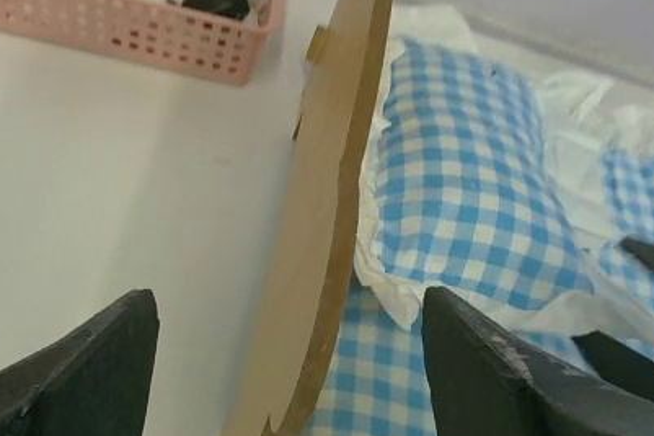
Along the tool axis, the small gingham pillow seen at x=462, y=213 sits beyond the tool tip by 14.1 cm.
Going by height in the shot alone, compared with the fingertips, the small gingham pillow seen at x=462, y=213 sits higher.
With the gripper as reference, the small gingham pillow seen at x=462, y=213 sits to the right.
